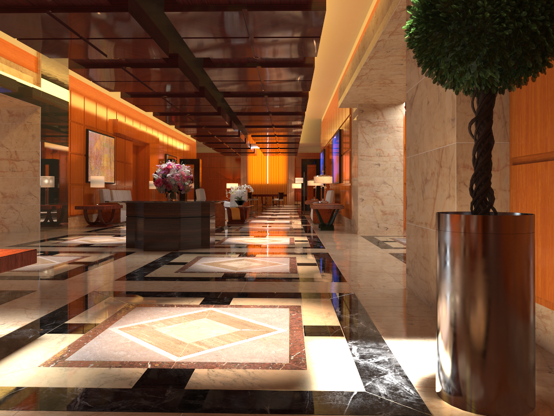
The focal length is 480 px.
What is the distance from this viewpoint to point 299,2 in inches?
250

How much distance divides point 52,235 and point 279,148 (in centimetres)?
1794

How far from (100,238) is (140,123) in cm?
948

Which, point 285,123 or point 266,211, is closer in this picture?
point 285,123

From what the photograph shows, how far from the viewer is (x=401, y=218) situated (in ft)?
32.8

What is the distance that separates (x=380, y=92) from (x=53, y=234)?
7.09 meters

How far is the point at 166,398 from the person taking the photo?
79.8 inches

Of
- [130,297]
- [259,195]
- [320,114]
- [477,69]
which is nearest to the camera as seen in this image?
[477,69]

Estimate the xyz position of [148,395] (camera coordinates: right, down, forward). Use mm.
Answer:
(-552, 887, 2059)

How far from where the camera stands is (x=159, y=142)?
66.6ft

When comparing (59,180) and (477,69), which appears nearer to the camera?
(477,69)

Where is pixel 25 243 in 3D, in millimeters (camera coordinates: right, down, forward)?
(-4266, 927, 8137)

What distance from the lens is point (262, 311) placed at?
11.6 ft

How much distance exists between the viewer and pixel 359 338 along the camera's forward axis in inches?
113

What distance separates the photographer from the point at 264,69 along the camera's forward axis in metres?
9.41

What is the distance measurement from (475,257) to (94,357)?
6.42ft

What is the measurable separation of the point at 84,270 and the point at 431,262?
3744mm

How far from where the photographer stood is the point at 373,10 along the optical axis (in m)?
8.15

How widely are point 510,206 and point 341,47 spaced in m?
8.61

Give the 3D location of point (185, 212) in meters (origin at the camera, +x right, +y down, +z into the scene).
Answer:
(-1.39, 0.36, 7.27)

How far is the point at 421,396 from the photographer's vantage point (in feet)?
6.74

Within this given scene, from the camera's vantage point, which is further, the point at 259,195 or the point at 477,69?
the point at 259,195

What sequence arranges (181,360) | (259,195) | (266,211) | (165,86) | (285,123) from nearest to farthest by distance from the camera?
(181,360) → (165,86) → (285,123) → (266,211) → (259,195)
